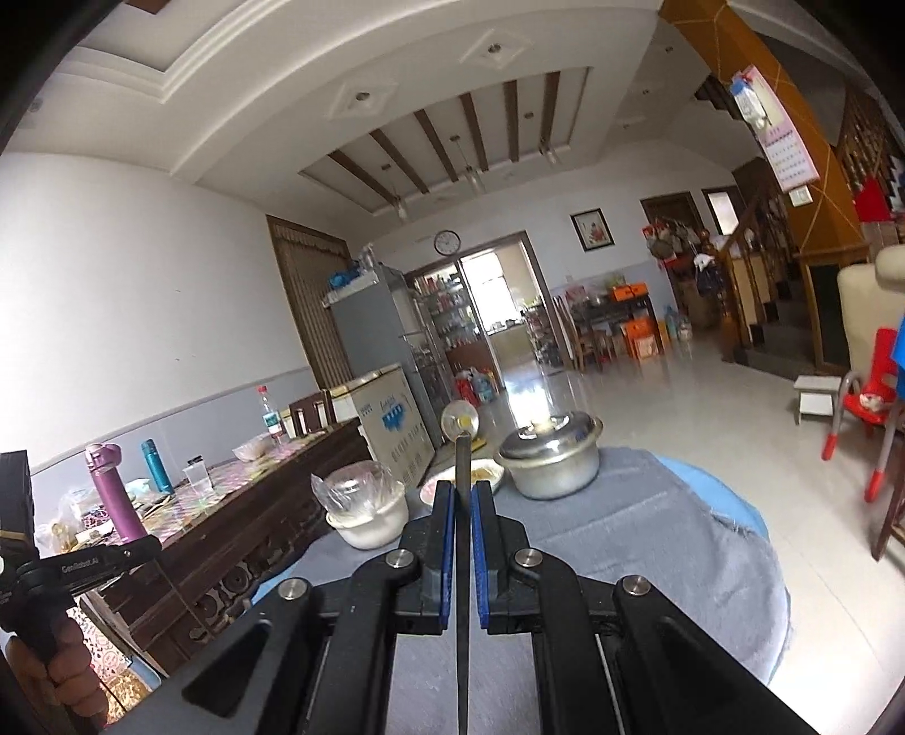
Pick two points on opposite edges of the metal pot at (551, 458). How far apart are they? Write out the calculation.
True size ≈ 14.4 cm
Edge pixels: (542, 421), (568, 494)
Size in pixels = √((568 − 542)² + (494 − 421)²) = 77 px
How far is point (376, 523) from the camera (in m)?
0.63
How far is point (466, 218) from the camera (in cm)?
440.9
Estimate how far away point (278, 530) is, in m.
0.69
